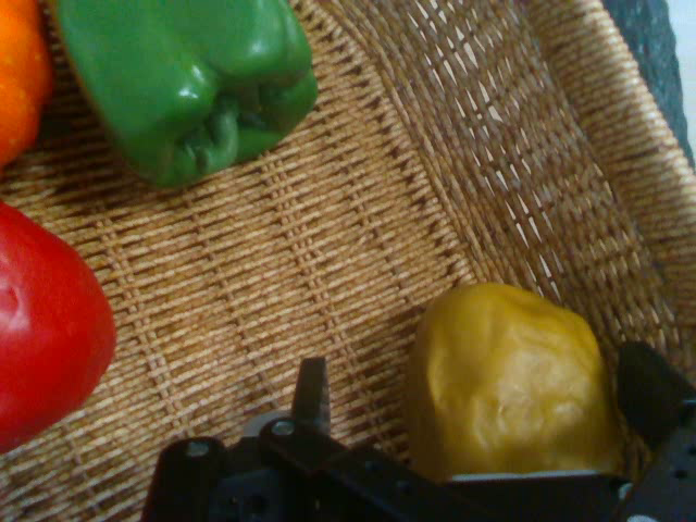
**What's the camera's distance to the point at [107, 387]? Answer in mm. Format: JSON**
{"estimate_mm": 213}

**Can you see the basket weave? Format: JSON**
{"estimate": true}

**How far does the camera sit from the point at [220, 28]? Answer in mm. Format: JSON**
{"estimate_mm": 176}

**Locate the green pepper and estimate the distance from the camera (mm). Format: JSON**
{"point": [184, 81], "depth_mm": 174}

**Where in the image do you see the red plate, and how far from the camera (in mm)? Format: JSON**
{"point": null, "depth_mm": null}

